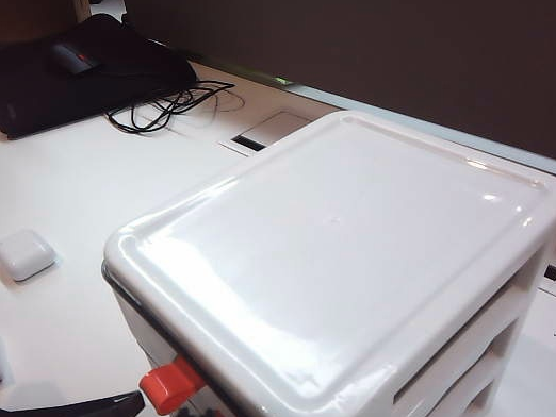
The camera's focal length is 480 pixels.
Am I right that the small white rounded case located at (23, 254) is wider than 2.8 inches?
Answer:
Nope.
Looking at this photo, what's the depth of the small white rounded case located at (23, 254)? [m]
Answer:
0.437 meters or so.
